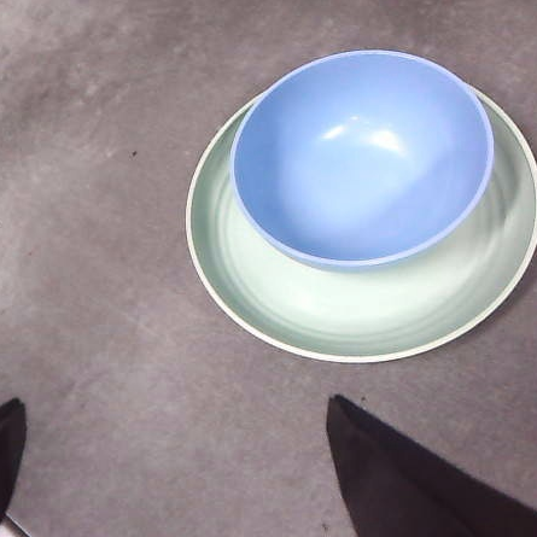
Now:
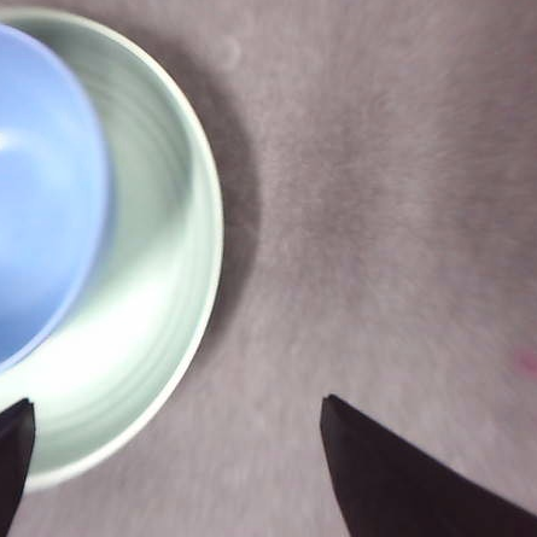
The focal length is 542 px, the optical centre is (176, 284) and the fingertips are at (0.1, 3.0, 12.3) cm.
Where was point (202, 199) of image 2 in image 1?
[512, 233]
